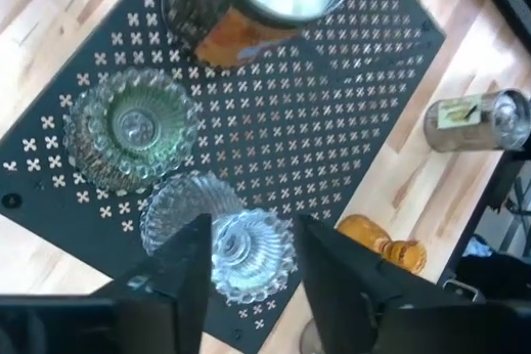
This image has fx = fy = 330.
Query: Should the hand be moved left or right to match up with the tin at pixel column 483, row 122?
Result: right
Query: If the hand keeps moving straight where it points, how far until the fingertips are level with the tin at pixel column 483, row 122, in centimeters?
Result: 31 cm
